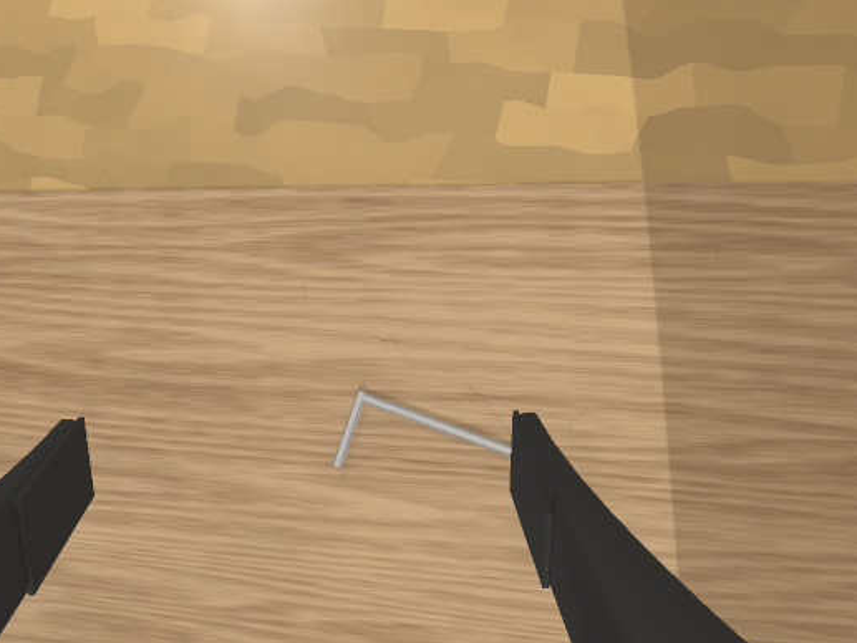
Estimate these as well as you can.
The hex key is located 180 mm from the end effector's fingertips.
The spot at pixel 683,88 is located 234 mm from the end effector's fingertips.
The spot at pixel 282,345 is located 198 mm from the end effector's fingertips.
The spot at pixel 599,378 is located 189 mm from the end effector's fingertips.
